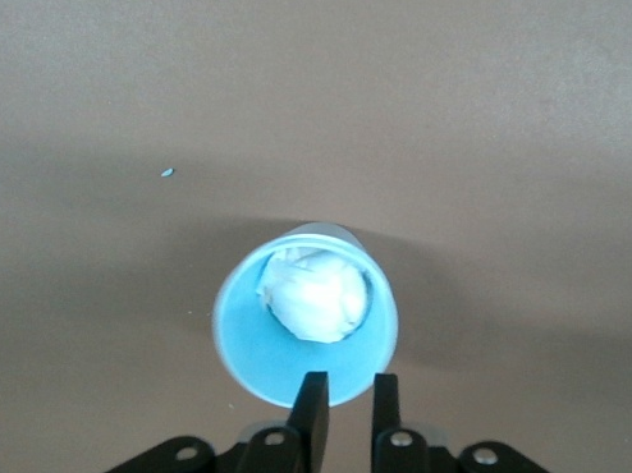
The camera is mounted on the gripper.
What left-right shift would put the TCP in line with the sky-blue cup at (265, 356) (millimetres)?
Close to 46 mm left.

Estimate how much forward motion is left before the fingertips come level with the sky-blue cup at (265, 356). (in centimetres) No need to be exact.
Something like 8 cm.

